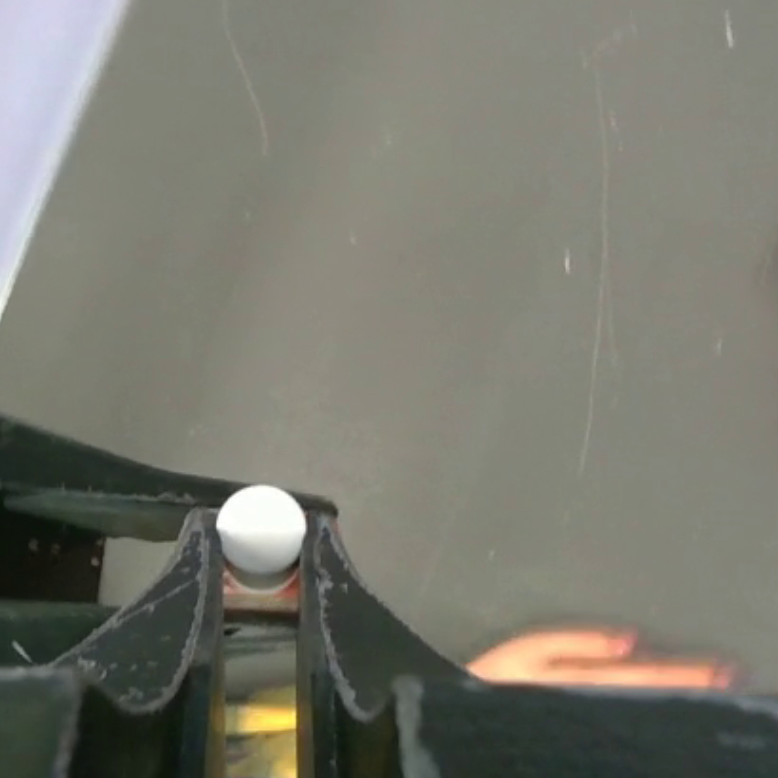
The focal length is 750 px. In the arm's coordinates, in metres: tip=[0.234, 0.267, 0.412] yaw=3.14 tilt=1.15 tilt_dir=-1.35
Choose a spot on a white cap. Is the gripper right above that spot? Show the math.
White cap: pixel (260, 518)
Spot straight below the gripper: (536, 575)
Gap right in the image ~ 0.008 m, after correcting for the viewing angle (in raw pixels, the point is left of the landing spot)
Gap up in the image ~ -0.001 m
Image right, in the arm's axes = (cos(yaw), sin(yaw)) = (cos(3.14), sin(3.14)) = (-1.000, 0.002)
Image up, in the arm's axes = (-sin(yaw), cos(yaw)) = (-0.002, -1.000)
Move = gap right * image right + gap up * image up = 0.008 * (-1.000, 0.002) + (-0.001) * (-0.002, -1.000) = (-0.008, 0.001) m
New position = tip + move = (0.234, 0.267) + (-0.008, 0.001) = (0.226, 0.268) m
Length of the move = sqrt((-0.008)**2 + 0.001**2) = 0.008 m
Lined up (within 0.02 m)? 0.008 < 0.02, so yes
